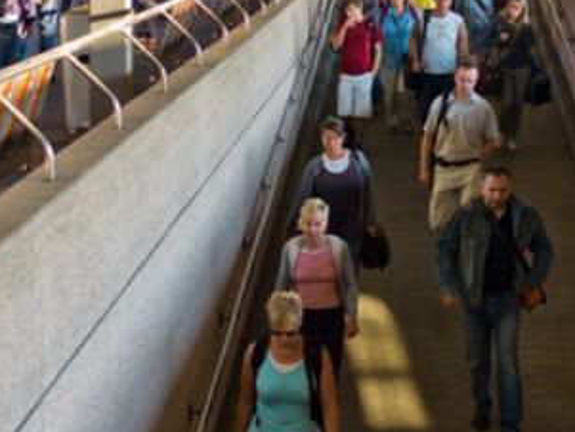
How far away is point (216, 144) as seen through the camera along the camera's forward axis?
13.3m

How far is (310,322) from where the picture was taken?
10.6 m

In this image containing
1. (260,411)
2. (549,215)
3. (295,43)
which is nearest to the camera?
(260,411)

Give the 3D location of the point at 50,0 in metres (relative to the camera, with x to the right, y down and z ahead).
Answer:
(-2.30, -2.09, 19.36)

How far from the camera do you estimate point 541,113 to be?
73.4 ft

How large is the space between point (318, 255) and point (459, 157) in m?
3.05

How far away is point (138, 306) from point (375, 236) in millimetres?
2683

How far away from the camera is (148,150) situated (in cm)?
993

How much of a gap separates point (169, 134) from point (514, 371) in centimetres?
277

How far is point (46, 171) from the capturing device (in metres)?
8.11

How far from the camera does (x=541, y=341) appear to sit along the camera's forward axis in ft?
47.7

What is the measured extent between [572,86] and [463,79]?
892cm

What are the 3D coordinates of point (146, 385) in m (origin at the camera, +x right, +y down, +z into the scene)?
(-0.71, 0.85, 10.07)

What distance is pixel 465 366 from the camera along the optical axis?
46.6 feet

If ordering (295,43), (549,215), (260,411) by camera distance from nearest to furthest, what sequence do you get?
(260,411) < (549,215) < (295,43)

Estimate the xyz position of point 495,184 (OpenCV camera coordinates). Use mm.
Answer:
(1211, -183, 11480)

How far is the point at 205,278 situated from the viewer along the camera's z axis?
12.8m

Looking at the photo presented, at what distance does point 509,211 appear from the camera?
11.6 metres

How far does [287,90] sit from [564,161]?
297 cm

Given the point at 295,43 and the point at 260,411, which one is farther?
the point at 295,43

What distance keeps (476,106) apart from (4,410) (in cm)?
721

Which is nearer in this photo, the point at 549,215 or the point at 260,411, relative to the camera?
the point at 260,411
